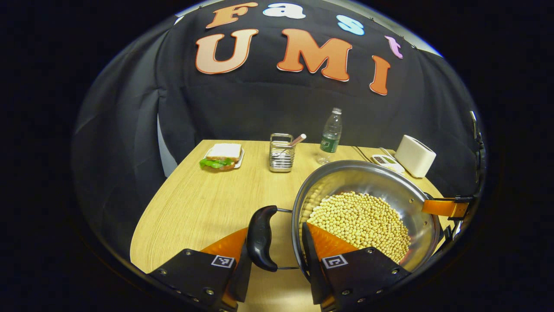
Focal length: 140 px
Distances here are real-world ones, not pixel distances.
As the crow flies, point column 300, row 156 to point column 188, row 227 is 14.6 in.
The distance between the lens and point column 351, row 133 is 27.8 in.
In the real scene, point column 348, row 238 and point column 259, row 261 are separated by 5.9 in, point to point.
Between point column 300, row 156 and point column 388, row 121, the one lying at greater depth is point column 388, row 121.
From where the picture was taken, point column 259, row 261 is about 3.0 in away.
